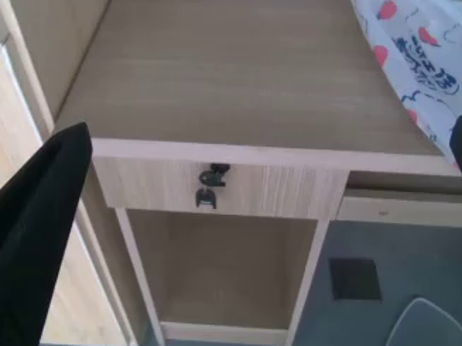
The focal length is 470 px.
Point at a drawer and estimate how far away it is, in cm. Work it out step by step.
Location: (149, 184)
Edges: (101, 182), (341, 194)
Span in pixels = √((341 − 101)² + (194 − 182)²) = 240 px
Physical span ≈ 29.2 cm
Depth = focal length × physical span ÷ span in pixels = 470 × 29.2 ÷ 240 = 57.2 cm
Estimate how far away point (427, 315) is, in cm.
111.9
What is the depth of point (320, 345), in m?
1.07
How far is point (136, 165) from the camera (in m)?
0.54
